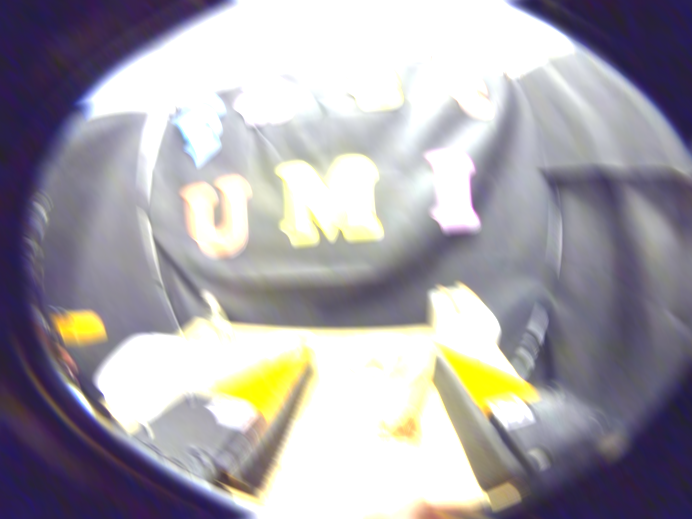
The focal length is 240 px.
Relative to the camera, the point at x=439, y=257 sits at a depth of 81 cm.
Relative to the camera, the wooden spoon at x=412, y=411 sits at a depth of 30 cm.
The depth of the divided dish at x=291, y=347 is 69 cm.
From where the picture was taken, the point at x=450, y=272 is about 81 cm away.
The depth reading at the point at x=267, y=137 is 80 cm.
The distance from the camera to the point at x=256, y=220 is 85 cm.
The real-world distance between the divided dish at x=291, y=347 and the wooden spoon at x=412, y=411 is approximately 49 cm.
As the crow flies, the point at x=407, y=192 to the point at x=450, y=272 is 38 cm.
